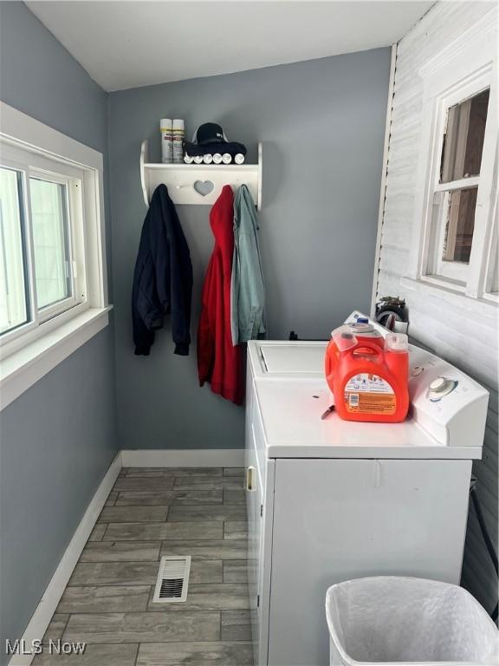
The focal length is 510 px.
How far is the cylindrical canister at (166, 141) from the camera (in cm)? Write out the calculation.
Endpoints: (166, 118), (166, 163)
True span ≈ 23.0 cm
Span in the image = 163 - 118 = 45 px
Depth = focal length × true span / span in the image = 510 × 23.0 / 45 = 260.7 cm
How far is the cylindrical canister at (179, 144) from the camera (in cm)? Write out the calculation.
Endpoints: (178, 119), (178, 163)
True span ≈ 22.6 cm
Span in the image = 163 - 119 = 44 px
Depth = focal length × true span / span in the image = 510 × 22.6 / 44 = 262.0 cm
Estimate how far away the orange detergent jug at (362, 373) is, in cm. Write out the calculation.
Endpoints: (367, 323), (367, 423)
True span ≈ 29.7 cm
Span in the image = 423 - 323 = 100 px
Depth = focal length × true span / span in the image = 510 × 29.7 / 100 = 151.5 cm
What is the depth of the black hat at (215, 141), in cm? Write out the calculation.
Endpoints: (183, 148), (246, 149)
True span ≈ 31.3 cm
Span in the image = √((246 - 183)² + (149 - 148)²) = 63 px
Depth = focal length × true span / span in the image = 510 × 31.3 / 63 = 253.4 cm
